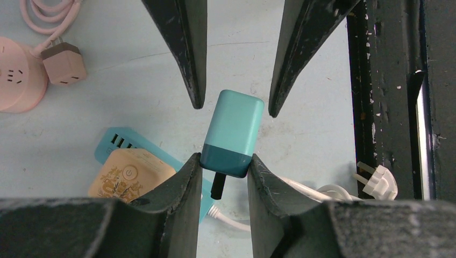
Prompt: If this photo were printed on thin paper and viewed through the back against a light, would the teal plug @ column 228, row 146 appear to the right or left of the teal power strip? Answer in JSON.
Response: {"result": "left"}

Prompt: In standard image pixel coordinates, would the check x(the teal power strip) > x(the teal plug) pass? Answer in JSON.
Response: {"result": "no"}

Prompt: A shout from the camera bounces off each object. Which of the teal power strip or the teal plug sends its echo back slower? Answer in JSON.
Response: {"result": "the teal power strip"}

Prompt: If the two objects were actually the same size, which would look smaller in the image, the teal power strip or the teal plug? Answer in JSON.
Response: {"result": "the teal power strip"}

